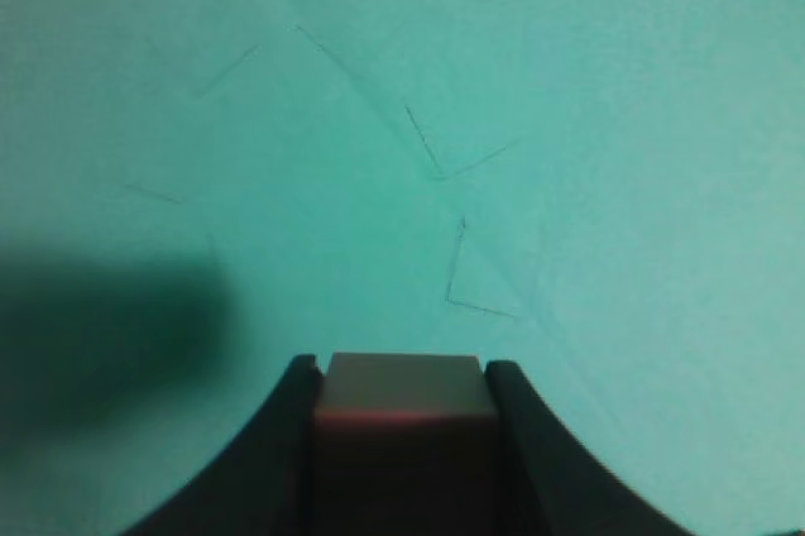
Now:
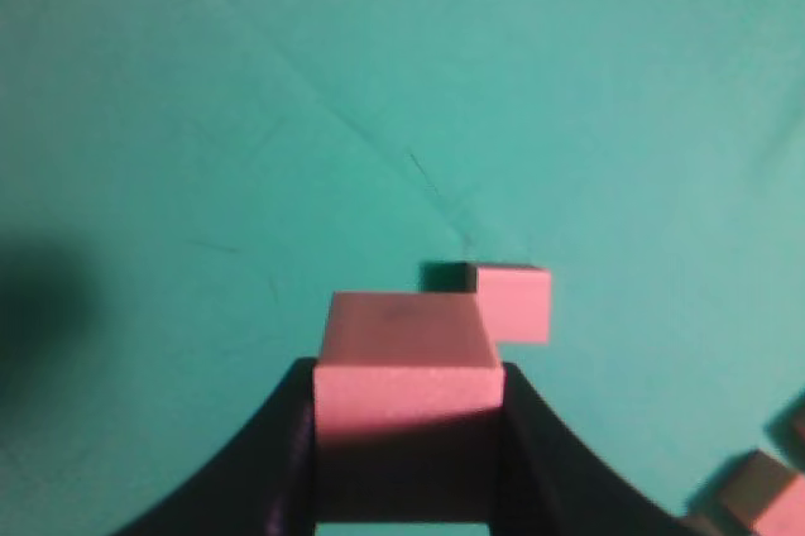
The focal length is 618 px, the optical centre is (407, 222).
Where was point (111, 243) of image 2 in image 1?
[36, 176]
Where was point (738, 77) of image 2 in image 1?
out of view
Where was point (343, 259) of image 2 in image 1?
[309, 222]
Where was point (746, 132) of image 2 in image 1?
out of view
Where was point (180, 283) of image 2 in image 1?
[112, 232]
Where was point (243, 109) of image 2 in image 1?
[205, 30]
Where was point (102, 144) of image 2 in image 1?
[36, 58]
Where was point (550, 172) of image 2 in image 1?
[573, 138]
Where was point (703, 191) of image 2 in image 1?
[765, 179]
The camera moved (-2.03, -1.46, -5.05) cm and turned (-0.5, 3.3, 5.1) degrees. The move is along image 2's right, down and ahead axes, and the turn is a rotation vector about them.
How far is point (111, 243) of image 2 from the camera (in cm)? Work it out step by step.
In image 1: (36, 176)
Lens distortion: small
Corrected for the turn = (36, 176) rotated by (0.5, -3.3, -5.1) degrees = (-17, 205)
Parallax in x = -17 − 111 = -128 px
Pixels from centre = -17 − 407 = -424 px
Depth = (focal length × move right − pixels from centre × move ahead) ÷ parallax = (618 × (-2.03) − (-424) × (-5.05)) ÷ (-128) = (-1254.54 − 2141.2) ÷ (-128) = -3395.74 ÷ (-128) = 26.5 cm
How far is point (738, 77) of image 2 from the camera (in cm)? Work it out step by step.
In image 1: out of view, so can't triangulate
Depth ≈ 28.9 cm
